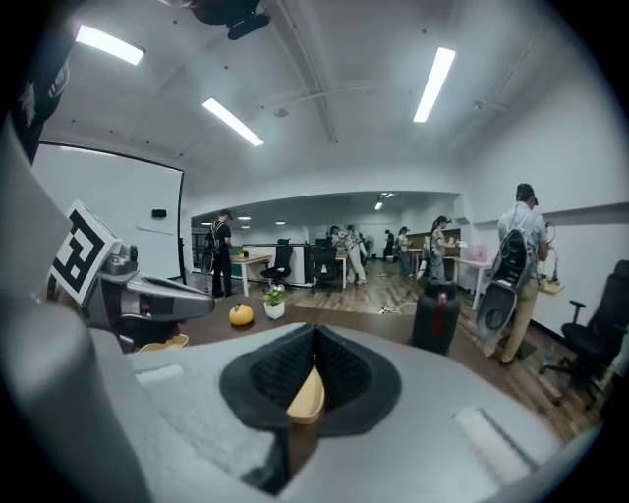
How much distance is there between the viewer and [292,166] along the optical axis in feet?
10.075

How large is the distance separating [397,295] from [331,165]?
2948 millimetres

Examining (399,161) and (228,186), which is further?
(228,186)

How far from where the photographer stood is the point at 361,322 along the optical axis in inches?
21.72

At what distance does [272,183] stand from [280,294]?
3.337 meters

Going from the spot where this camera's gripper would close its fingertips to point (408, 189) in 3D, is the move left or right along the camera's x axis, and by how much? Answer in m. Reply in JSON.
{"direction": "right", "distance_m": 1.753}

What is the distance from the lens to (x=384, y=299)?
2.483 m

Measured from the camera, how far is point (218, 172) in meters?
3.619

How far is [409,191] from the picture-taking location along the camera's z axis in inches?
98.27

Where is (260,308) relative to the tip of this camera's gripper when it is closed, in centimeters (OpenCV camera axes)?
(-27.5, 22.7, 57.6)

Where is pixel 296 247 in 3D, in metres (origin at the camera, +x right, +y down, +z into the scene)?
(-0.463, -0.117, 3.157)

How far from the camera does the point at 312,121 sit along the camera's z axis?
226.6 cm

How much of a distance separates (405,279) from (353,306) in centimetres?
222.7

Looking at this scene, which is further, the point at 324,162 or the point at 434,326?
the point at 324,162

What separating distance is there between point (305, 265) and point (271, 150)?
2.901m

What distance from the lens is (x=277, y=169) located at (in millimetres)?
3167

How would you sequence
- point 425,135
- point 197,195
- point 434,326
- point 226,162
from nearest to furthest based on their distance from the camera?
point 434,326 < point 425,135 < point 226,162 < point 197,195

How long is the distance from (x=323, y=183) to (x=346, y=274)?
2.244 metres

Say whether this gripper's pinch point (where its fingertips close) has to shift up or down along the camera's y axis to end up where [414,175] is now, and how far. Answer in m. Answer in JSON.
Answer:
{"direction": "up", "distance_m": 1.568}

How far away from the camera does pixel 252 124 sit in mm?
2226

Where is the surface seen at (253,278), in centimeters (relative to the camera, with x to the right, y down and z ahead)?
(-162.2, 65.2, 350.6)

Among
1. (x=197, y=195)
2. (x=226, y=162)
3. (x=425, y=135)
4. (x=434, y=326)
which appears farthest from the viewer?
(x=197, y=195)

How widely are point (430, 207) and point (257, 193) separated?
15.776 feet

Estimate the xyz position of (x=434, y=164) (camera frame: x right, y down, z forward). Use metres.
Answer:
(2.344, -1.767, 2.250)

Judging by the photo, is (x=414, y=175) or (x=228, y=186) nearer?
(x=414, y=175)

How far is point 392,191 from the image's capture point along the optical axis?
2585 mm

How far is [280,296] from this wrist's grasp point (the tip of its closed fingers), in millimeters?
528
